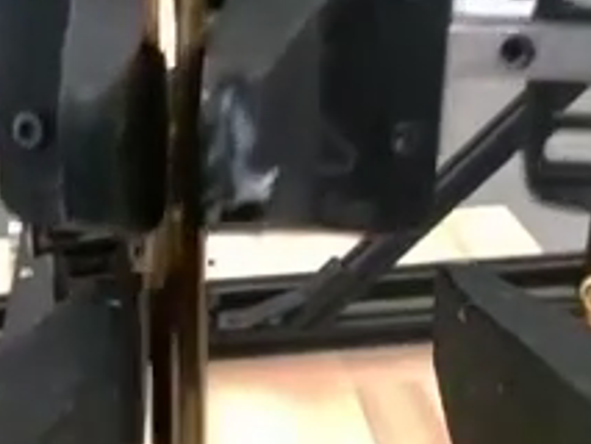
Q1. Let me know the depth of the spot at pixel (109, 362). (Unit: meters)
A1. I'd estimate 0.082 meters.

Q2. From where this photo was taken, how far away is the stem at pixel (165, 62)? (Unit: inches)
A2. 4.1 inches or so.

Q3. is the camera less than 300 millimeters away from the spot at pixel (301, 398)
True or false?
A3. False.

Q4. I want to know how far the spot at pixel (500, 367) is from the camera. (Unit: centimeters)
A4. Its depth is about 9.0 centimeters.

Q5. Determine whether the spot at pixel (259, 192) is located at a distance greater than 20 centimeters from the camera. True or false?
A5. False.

